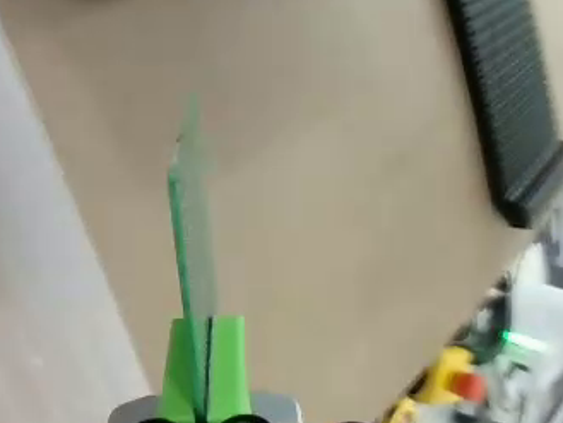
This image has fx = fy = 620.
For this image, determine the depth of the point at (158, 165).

The camera is 39.5cm from the point at (158, 165).

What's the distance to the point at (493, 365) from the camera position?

I'd say 95.4cm.

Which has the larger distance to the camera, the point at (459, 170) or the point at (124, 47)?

The farther one is the point at (459, 170).

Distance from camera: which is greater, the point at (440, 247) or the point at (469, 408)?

The point at (469, 408) is the farther one.

